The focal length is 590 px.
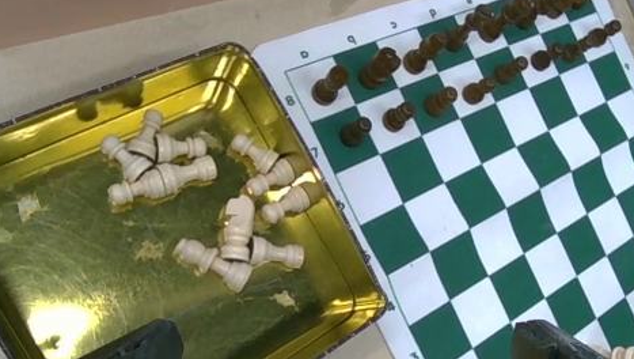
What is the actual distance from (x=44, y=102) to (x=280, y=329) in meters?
0.181

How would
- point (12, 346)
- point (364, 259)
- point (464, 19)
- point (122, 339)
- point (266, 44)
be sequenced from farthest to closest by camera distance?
point (464, 19), point (266, 44), point (364, 259), point (12, 346), point (122, 339)

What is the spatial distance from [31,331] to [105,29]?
17.4 centimetres

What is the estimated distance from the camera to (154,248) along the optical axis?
334mm

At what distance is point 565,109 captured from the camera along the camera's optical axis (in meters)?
0.461

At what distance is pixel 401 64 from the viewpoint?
42.1 cm

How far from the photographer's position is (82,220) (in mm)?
326

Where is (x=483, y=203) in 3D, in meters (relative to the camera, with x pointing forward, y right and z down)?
(0.412, 0.121, 0.017)

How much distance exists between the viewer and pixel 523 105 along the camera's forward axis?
0.448m

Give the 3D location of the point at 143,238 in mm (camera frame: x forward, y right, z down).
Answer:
(333, -95, 33)

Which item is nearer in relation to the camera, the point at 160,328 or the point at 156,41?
the point at 160,328

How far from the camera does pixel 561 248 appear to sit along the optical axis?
427 mm

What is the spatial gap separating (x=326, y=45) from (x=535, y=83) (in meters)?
0.176

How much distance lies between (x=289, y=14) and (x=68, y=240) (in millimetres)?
199

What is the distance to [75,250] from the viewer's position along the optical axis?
321 millimetres

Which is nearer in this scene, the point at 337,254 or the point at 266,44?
the point at 337,254

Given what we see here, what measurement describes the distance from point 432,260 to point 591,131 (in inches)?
7.48

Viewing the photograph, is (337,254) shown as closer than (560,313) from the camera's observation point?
Yes

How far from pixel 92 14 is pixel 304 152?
0.457ft

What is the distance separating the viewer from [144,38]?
367 mm

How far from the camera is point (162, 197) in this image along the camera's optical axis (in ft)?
1.122

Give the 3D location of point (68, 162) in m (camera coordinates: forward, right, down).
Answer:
(0.331, -0.132, -0.008)

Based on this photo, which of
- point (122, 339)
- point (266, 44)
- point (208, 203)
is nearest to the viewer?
point (122, 339)
